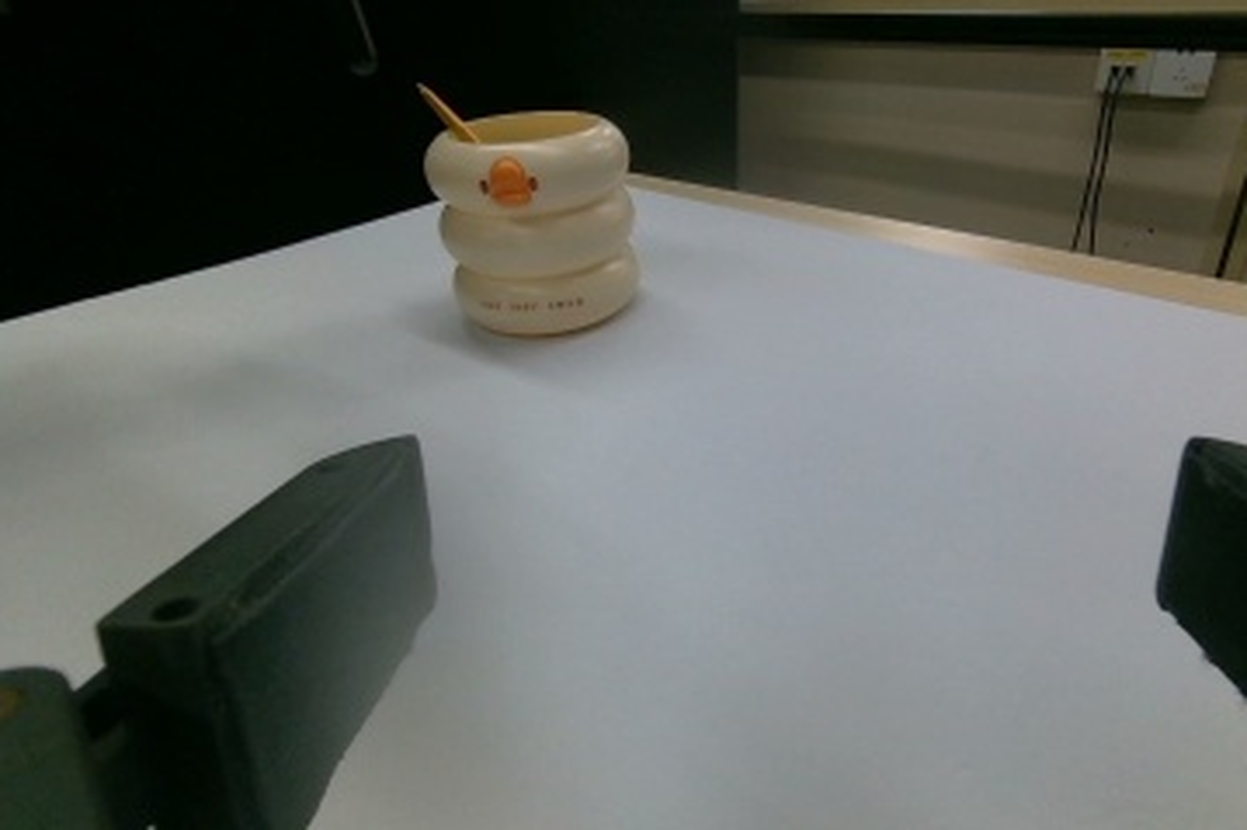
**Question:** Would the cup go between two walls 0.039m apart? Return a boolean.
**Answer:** false

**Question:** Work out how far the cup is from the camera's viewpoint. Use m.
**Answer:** around 0.358m

